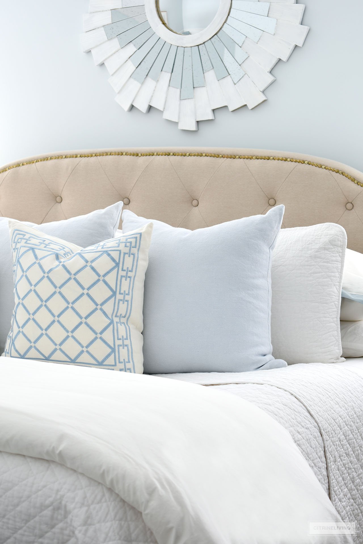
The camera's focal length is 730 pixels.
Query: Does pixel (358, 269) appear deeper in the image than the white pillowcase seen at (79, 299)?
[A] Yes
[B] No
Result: A
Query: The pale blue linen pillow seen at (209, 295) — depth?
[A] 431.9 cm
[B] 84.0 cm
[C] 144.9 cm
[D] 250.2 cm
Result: D
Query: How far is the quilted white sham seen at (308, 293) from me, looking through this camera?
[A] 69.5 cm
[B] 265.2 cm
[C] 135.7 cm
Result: B
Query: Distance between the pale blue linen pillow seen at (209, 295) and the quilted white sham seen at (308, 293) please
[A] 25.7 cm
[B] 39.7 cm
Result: B
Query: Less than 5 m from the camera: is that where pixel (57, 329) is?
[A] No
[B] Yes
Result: B
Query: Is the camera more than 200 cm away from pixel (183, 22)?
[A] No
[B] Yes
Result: B
